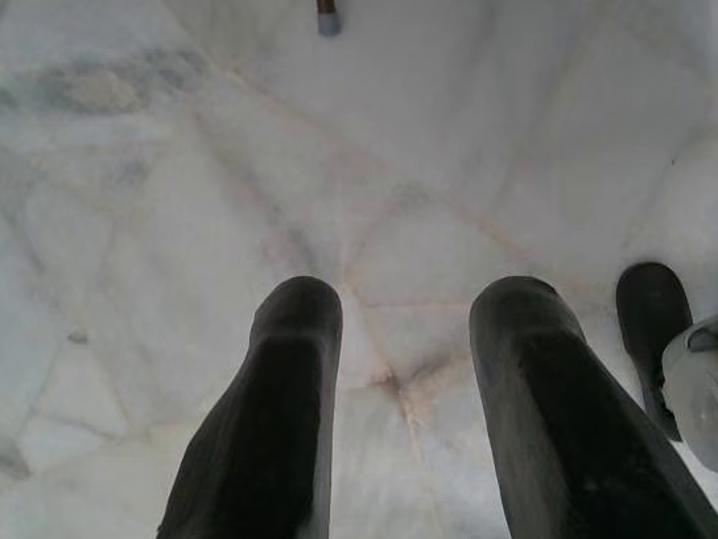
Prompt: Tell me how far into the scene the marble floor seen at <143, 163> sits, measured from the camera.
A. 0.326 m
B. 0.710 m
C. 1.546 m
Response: B

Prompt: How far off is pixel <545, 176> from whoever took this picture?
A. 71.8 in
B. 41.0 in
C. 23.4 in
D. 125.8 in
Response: C

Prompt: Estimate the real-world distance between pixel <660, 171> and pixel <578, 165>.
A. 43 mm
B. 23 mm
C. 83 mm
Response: C

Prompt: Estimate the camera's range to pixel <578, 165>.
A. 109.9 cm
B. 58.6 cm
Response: B

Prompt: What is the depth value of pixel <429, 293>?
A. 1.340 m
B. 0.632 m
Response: B

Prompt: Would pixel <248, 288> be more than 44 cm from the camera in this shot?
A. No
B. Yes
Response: B

